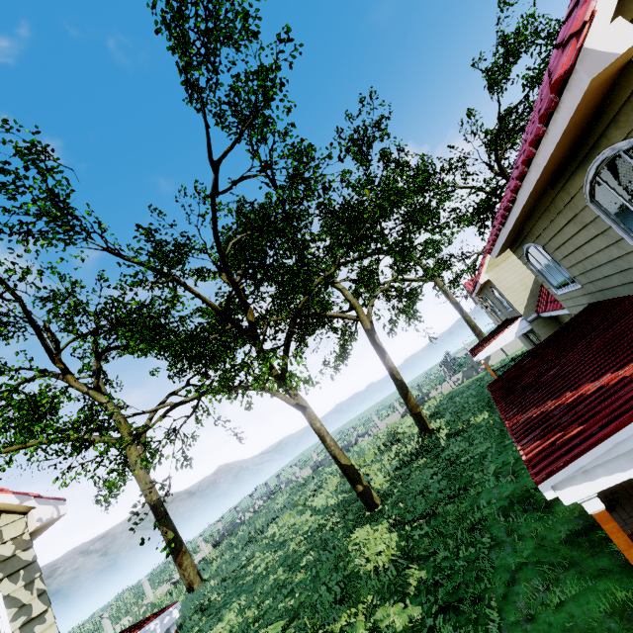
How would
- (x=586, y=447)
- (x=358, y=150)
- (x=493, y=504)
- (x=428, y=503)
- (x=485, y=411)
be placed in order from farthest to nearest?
(x=358, y=150) > (x=485, y=411) > (x=428, y=503) > (x=493, y=504) > (x=586, y=447)

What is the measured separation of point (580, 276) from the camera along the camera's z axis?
289 inches

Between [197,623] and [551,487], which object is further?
[197,623]

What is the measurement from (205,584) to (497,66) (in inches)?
1510

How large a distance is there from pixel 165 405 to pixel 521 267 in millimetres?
19541

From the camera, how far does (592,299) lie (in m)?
7.59

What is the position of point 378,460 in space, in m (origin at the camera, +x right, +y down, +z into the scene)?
(4.46, 10.39, 22.86)

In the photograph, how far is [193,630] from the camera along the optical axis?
1582cm

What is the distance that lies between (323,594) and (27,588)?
8.80 meters

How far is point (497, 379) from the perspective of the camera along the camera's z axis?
8484 millimetres

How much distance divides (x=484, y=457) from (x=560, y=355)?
8808 millimetres

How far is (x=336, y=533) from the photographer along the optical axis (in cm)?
1548

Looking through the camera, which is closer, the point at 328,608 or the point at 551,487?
the point at 551,487

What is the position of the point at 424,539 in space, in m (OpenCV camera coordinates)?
(3.46, 7.12, 10.10)

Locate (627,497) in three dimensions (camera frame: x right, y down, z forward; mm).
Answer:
(6192, 3613, 6301)

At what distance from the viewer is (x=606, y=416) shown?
11.0 ft

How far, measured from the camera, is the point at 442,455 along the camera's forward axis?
16500 millimetres

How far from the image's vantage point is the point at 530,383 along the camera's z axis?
6.17 metres

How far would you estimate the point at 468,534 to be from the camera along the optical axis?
9133 mm

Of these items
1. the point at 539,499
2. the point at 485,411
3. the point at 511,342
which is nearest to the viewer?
the point at 539,499

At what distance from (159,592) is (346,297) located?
2973cm

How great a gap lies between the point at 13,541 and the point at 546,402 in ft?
29.5

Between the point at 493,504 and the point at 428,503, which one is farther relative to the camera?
the point at 428,503
